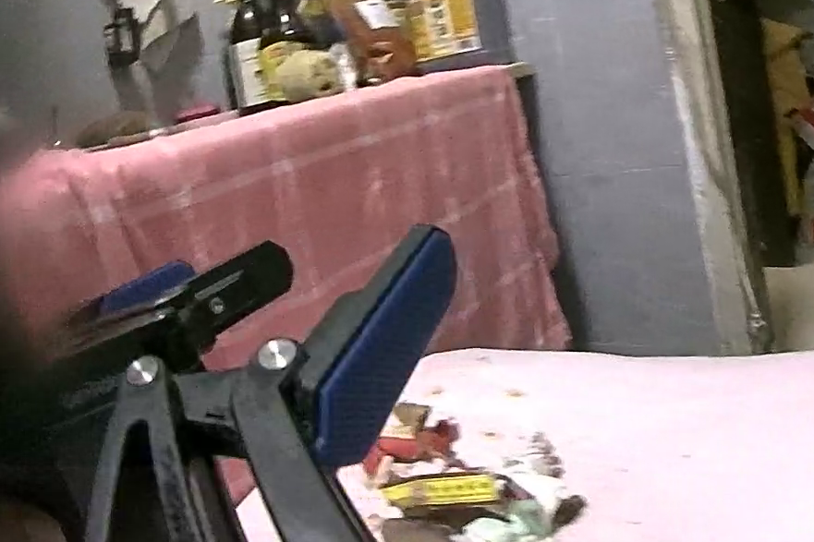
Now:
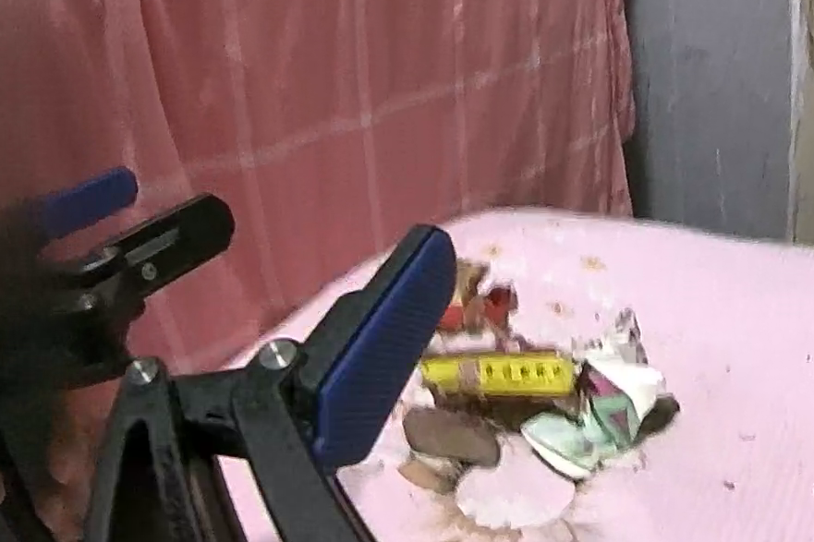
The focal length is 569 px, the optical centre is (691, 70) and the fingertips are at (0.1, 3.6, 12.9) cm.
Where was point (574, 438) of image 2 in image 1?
[504, 533]
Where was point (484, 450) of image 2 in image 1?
out of view
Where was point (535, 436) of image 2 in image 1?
[475, 533]
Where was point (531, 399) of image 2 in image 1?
[469, 507]
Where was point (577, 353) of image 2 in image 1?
[504, 469]
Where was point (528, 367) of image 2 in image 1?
[462, 484]
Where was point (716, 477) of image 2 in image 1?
out of view
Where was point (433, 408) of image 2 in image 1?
[400, 519]
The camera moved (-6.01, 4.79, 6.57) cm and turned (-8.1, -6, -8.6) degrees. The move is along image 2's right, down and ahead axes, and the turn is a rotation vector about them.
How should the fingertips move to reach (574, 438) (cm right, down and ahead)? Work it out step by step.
Same point in image 1: (504, 533)
Lens distortion: too large to triangulate
Estimated depth ~ 18.8 cm
Right of the camera ~ -4.7 cm
Down from the camera ~ 14.7 cm
Offset = (right, down, depth) - fingertips = (-4.7, 14.7, 18.8) - (0.1, 3.6, 12.9) = (-4.8, 11.1, 5.9) cm
Between the fingers? no
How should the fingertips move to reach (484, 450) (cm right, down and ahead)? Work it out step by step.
Same point in image 1: out of view, so can't triangulate
Estimated depth ~ 18.0 cm
Right of the camera ~ -8.3 cm
Down from the camera ~ 15.3 cm
Offset = (right, down, depth) - fingertips = (-8.3, 15.3, 18.0) - (0.1, 3.6, 12.9) = (-8.4, 11.7, 5.1) cm
Between the fingers? no
